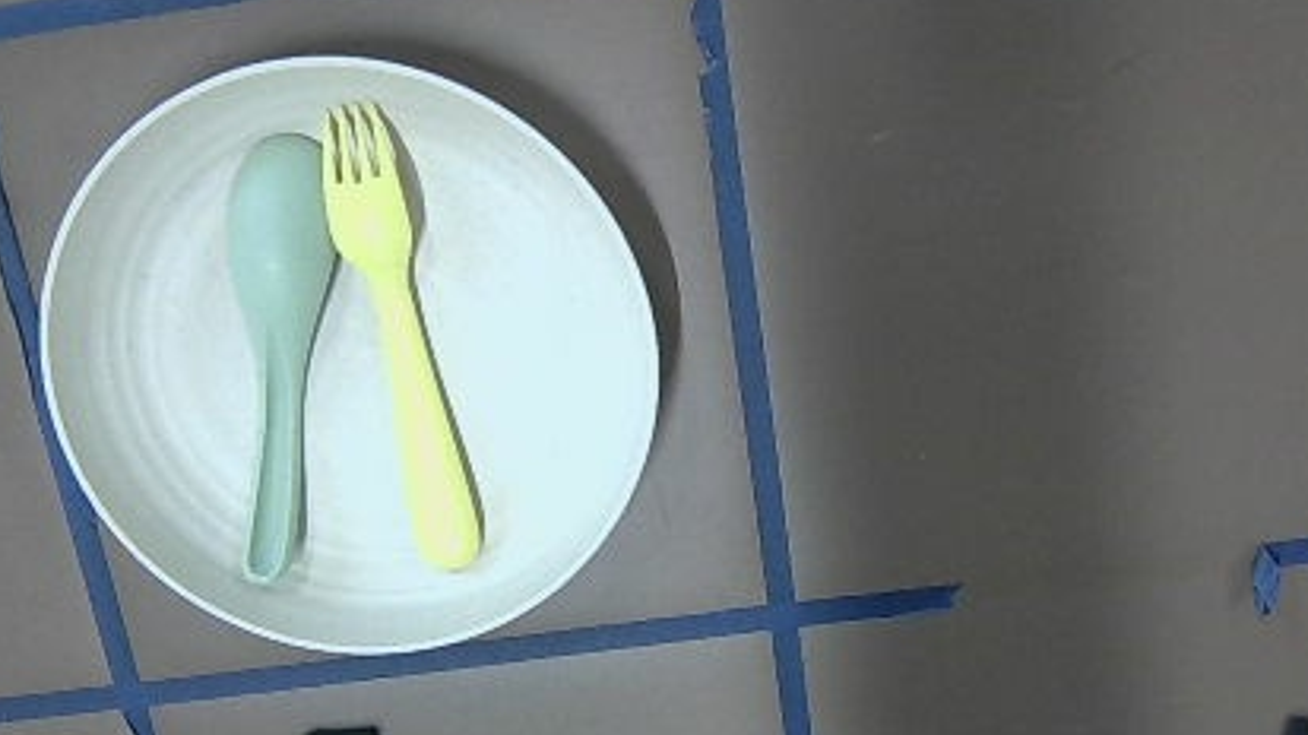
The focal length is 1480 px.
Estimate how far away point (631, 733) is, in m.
0.536
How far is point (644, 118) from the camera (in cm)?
47.5
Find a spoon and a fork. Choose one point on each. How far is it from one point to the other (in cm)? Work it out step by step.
Spoon: at (277, 232), depth ≈ 46.5 cm
Fork: at (362, 163), depth ≈ 46.5 cm
Difference in the image plane ≈ 3.5 cm
Depth difference = 46.5 - 46.5 = 0.0 cm
Straight-line distance = √(difference in the image plane² + depth difference²) = √(3.5² + 0.0²) = 3.5 cm
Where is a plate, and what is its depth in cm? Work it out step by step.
Pixel: (530, 289)
Edges: (42, 354), (657, 354)
Size in the image = 657 - 42 = 615 px
Actual size ≈ 19.5 cm
Distance = focal length · actual size / size in the image = 1480 · 19.5 / 615 = 46.9 cm
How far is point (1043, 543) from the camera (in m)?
0.514
